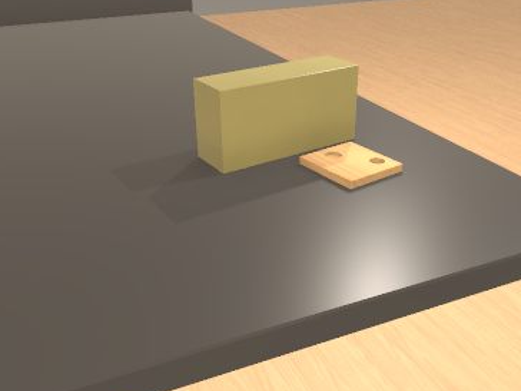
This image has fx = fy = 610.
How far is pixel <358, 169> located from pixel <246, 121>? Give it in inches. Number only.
5
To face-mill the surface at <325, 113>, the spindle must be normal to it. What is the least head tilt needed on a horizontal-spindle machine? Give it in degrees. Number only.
0
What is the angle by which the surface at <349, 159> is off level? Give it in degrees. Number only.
0
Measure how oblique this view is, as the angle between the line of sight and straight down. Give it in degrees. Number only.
64
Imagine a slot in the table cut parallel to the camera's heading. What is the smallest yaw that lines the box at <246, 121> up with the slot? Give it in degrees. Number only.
58
